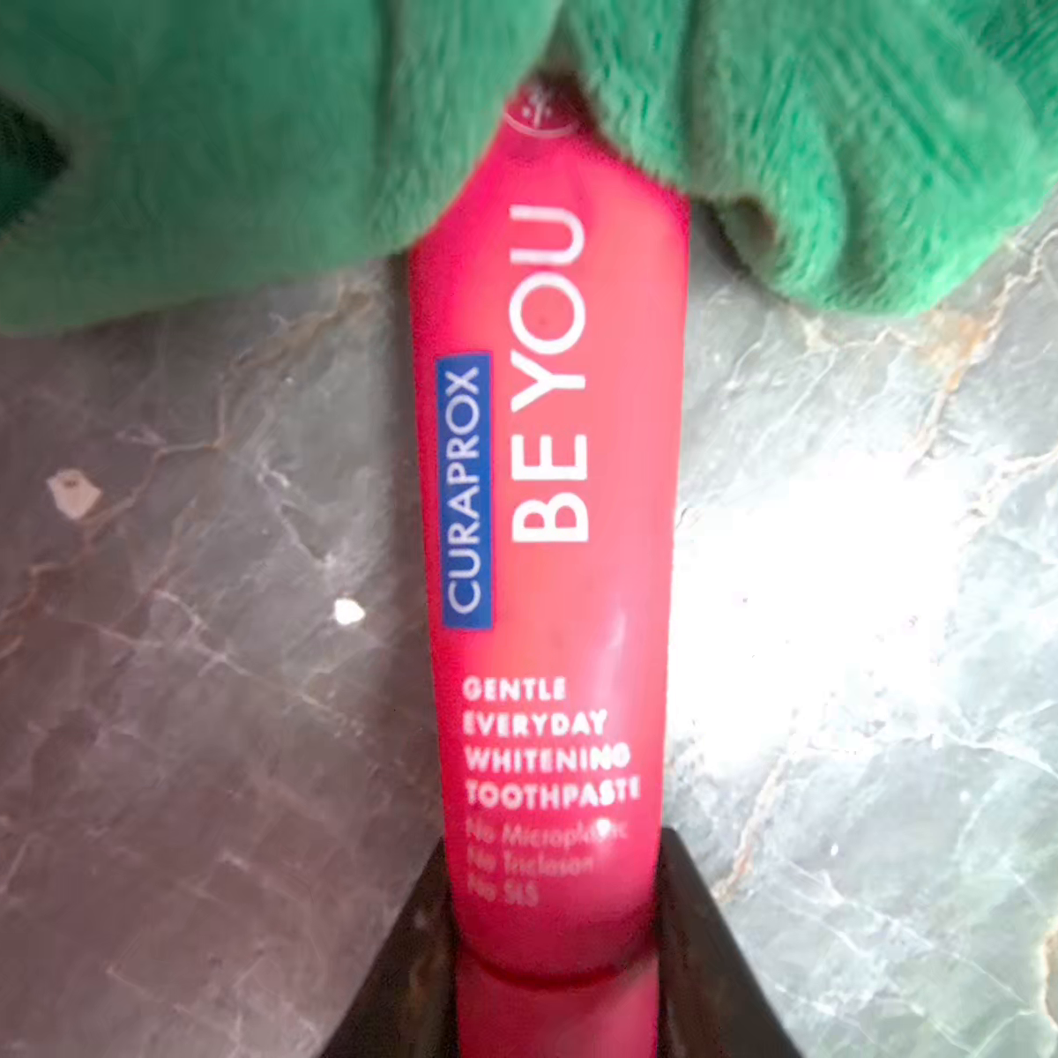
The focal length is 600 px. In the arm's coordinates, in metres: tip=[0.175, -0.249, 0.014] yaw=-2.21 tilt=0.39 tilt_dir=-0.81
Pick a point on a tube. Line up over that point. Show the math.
Tube: pixel (545, 550)
Where the gripper would land: (558, 860)
Gap right in the picture ≈ -0.003 m
Gap up in the picture ≈ 0.049 m
Picture right, in the arm's axes = (cos(yaw), sin(yaw)) = (cos(-2.21), sin(-2.21)) = (-0.597, -0.803)
Picture up, in the arm's axes = (-sin(yaw), cos(yaw)) = (0.803, -0.597)
Move = gap right × picture right + gap up × picture up = -0.003 × (-0.597, -0.803) + 0.049 × (0.803, -0.597) = (0.041, -0.027) m
New position = tip + move = (0.175, -0.249) + (0.041, -0.027) = (0.216, -0.276) m
Distance to move = √(0.041² + (-0.027)²) = 0.049 m
Already lined up (within 0.02 m)? 0.049 ≥ 0.02, so no
